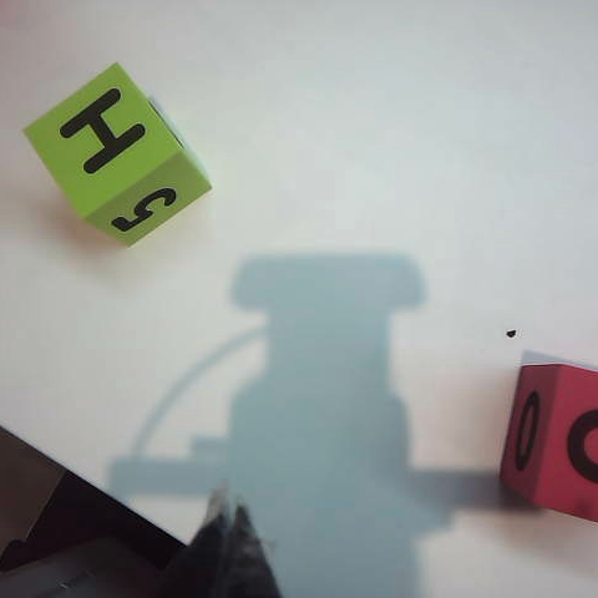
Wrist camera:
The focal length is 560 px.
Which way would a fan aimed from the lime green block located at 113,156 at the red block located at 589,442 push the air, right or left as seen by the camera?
Right.

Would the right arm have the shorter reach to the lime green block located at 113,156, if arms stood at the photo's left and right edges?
No.

